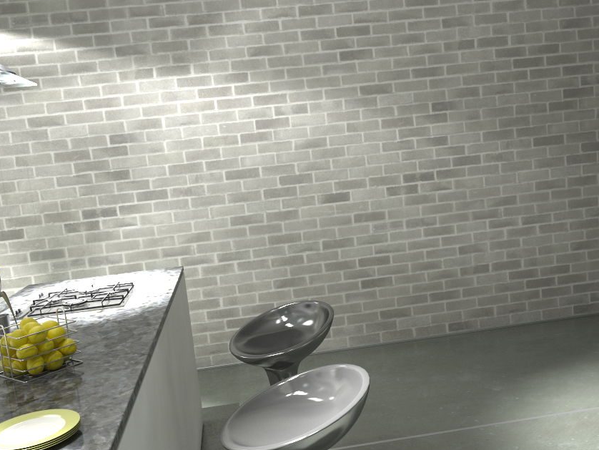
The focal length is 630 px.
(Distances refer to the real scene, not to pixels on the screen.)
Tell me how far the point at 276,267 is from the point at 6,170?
2081mm

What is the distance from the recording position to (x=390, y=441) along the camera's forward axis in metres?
3.37

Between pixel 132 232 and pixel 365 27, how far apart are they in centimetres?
231

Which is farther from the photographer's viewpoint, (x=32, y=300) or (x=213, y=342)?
(x=213, y=342)

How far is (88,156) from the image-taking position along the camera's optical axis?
4.64 metres

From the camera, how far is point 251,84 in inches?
186

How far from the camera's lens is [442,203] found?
16.3ft

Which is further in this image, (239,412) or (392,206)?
(392,206)

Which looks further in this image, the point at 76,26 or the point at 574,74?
the point at 574,74

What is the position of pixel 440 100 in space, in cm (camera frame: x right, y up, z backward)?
(109, 96, -490)

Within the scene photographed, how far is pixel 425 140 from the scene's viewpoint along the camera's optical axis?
4917mm

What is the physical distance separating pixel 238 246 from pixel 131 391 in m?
3.12

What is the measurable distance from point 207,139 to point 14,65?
1437 mm

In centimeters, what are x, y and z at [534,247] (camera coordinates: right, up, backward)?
(189, -18, -511)

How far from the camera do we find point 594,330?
4.83 meters

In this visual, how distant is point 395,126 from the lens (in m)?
4.88

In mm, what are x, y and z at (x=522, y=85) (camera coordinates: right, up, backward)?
(1735, 1085, -4962)

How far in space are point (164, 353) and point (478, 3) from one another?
3752 millimetres

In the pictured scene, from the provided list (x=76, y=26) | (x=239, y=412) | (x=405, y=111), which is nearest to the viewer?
(x=239, y=412)

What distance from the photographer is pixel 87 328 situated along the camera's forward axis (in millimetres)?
2486

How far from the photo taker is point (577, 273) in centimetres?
517

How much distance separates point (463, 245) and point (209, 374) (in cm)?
222

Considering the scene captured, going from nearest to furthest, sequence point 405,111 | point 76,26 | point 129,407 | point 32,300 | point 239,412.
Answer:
point 129,407 → point 239,412 → point 32,300 → point 76,26 → point 405,111
